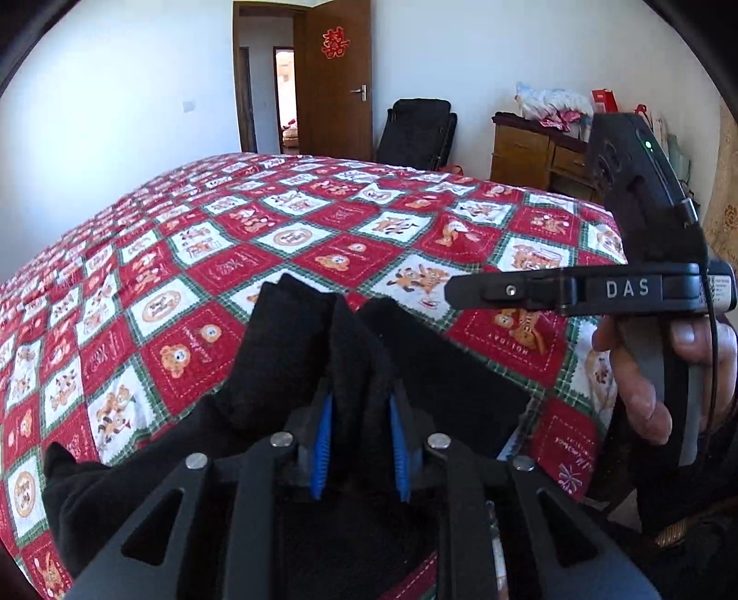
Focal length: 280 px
Can the camera see the wooden door right now?
Answer:
Yes.
I need the actual distance from pixel x=571, y=137 to the wooden dresser near x=531, y=153, not the on-screen one. No need to be exact.
Answer:
9 in.
Locate the black chair with one point.
Answer:
x=415, y=129
Kindly provide the distance between pixel x=170, y=285 and pixel x=458, y=146. No need to be exact.
Answer:
79 in.
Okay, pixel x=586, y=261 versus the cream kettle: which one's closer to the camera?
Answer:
Cream kettle not visible.
